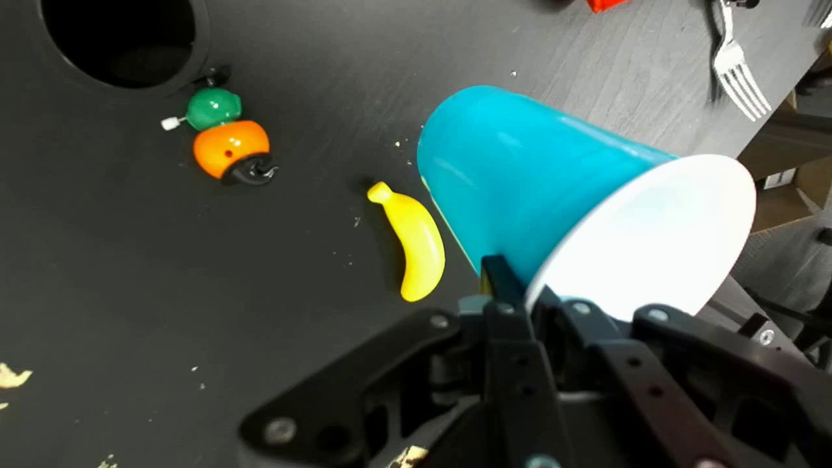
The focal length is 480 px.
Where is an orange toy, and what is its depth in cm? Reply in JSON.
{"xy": [232, 145], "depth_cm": 26.4}
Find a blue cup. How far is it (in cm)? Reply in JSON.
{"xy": [521, 166], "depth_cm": 16.8}
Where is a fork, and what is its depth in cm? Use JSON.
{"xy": [735, 77], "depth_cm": 39.7}
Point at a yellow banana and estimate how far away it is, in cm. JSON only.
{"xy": [414, 225], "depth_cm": 34.1}
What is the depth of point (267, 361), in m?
0.374
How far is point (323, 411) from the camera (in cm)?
8.9
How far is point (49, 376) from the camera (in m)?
0.326
